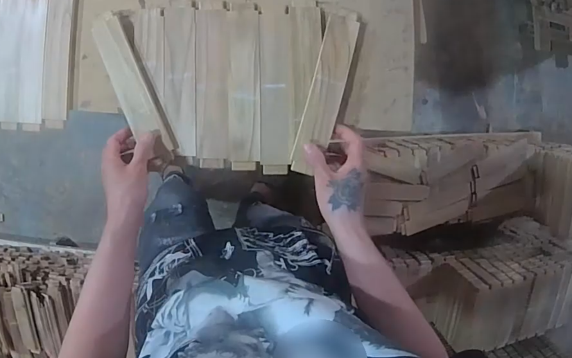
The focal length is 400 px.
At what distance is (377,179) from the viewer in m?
1.154

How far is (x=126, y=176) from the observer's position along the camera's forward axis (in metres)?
0.483

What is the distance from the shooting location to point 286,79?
0.548 meters

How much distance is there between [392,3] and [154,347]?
1.863 feet

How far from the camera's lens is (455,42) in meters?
1.419

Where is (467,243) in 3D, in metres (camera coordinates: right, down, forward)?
(0.666, 0.252, 1.318)

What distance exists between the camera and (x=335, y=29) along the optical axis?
0.532 metres

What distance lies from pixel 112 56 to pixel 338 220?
0.388 metres

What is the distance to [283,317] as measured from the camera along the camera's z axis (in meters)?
0.371

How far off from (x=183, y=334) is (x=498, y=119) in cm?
155.6

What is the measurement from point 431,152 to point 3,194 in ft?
5.363

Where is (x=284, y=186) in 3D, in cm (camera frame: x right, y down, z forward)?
(-0.6, 2.5, 140.6)

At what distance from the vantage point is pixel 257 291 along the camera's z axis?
40.6 cm

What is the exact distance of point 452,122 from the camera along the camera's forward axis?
1468 mm

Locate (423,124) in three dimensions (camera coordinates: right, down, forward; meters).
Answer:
(0.548, -0.190, 1.477)

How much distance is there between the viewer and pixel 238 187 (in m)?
1.388
